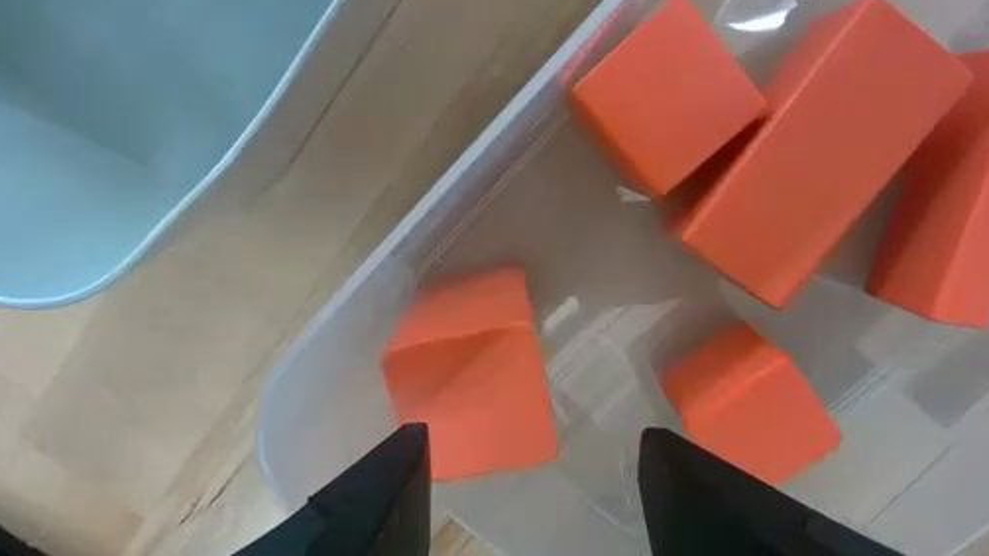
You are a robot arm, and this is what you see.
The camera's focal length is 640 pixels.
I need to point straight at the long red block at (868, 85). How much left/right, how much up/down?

0.068 m right, 0.062 m up

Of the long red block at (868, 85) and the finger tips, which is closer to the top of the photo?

the long red block at (868, 85)

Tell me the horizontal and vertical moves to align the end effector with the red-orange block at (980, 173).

0.097 m right, 0.044 m up

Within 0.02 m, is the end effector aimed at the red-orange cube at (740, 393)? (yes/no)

no

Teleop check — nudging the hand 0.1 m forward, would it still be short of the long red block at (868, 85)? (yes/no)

no

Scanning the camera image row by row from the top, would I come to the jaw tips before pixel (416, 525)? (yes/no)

yes

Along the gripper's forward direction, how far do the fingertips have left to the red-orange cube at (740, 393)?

0.043 m

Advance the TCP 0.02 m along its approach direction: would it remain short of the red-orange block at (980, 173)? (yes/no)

yes

